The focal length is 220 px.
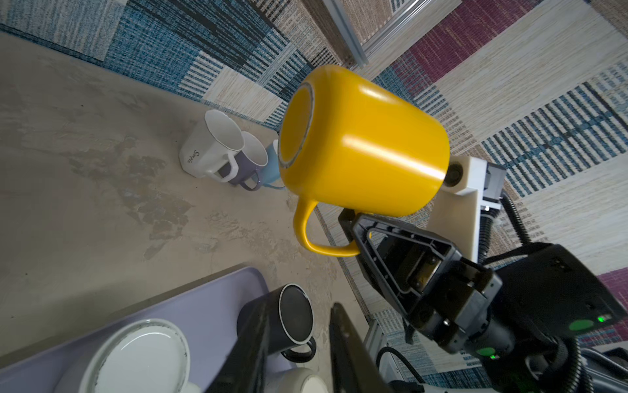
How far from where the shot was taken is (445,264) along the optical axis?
171 mm

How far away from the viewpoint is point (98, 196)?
11.67 inches

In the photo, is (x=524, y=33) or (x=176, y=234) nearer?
(x=176, y=234)

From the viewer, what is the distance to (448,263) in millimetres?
172

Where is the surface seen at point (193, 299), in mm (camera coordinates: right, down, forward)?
(-158, 150, 322)

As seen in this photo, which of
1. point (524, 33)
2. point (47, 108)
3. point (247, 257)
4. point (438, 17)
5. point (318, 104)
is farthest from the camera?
point (438, 17)

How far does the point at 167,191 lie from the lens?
0.378 meters

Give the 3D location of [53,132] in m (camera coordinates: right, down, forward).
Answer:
(-0.329, -0.071, 0.292)

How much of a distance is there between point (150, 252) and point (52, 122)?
21.0 cm

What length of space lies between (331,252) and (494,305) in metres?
0.166

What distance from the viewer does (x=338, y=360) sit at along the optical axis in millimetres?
71

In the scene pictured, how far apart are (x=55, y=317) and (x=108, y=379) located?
0.109 meters

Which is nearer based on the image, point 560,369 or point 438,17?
point 560,369

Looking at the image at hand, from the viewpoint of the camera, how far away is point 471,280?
0.163m

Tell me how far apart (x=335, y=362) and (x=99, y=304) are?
0.300 meters

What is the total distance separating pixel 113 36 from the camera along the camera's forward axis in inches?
15.45

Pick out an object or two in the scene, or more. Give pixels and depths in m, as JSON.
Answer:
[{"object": "grip", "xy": [358, 234], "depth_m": 0.170}, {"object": "mug", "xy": [367, 143], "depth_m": 0.118}]

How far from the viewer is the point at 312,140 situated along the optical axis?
11.8cm
